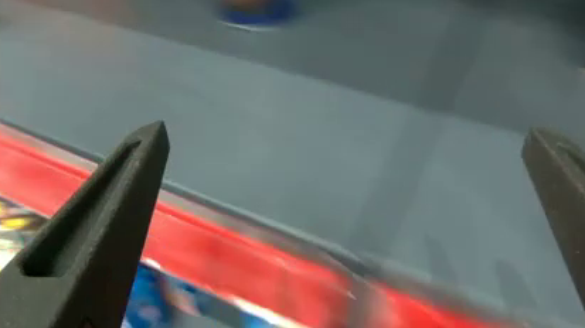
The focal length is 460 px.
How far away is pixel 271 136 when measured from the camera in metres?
0.28

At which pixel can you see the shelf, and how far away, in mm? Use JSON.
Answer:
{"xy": [434, 84], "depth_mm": 301}

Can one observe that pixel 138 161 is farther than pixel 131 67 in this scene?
No

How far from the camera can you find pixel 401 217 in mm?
232

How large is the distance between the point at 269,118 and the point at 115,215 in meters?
0.20

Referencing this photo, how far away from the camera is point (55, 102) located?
320 mm

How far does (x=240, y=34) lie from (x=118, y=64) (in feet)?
0.30

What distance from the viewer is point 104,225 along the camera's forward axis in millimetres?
88

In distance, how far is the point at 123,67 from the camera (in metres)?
0.34

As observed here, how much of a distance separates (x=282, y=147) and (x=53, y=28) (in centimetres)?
24.0

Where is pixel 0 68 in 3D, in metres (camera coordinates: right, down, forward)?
(-0.215, -0.071, 0.350)

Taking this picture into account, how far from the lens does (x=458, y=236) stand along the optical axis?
221 millimetres

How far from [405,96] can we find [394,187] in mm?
76

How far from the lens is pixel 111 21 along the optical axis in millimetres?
385

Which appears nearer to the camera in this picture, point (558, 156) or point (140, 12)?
point (558, 156)

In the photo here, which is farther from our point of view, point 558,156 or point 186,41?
point 186,41

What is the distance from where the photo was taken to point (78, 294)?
3.05 inches

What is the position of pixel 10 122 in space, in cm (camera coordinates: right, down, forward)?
(-18.2, -2.7, 30.7)
